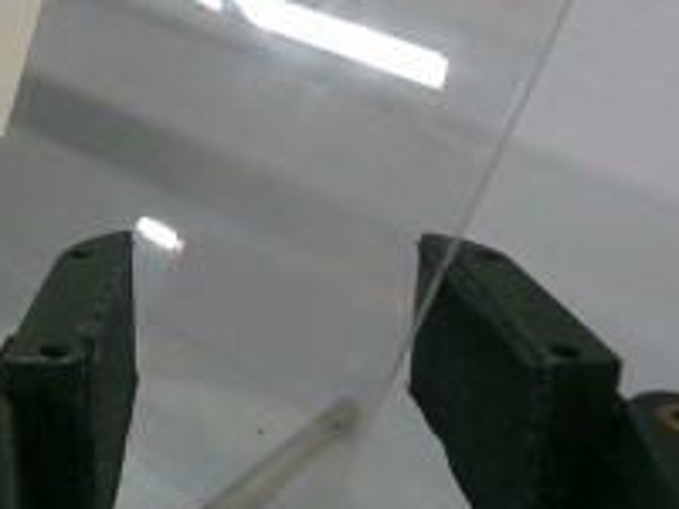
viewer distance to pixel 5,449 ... 2.4 inches
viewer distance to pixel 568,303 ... 7.3 inches
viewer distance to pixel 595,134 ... 8.7 inches
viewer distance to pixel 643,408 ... 3.0 inches
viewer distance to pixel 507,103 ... 8.9 inches
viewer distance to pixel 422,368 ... 4.1 inches
